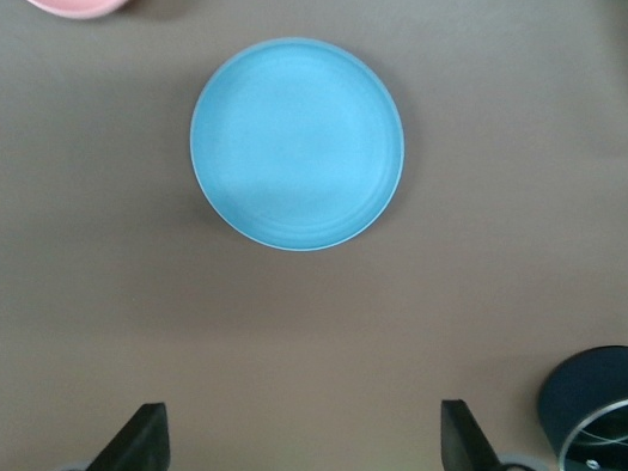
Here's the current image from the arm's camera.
Check whether the blue plate at (296, 142) measures more than 300 mm from side to side. Return JSON. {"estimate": false}
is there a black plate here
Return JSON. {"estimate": false}
